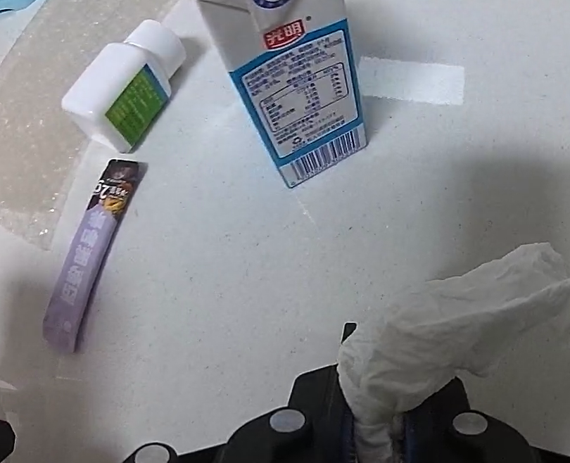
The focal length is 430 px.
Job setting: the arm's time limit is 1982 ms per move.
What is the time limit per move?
1982 ms
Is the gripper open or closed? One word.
Closed
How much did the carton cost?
Can't tell from the photo.
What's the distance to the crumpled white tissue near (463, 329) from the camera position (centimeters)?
about 8 centimeters
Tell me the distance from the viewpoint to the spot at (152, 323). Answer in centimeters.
about 19 centimeters
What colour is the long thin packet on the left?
The long thin packet is mostly purple.
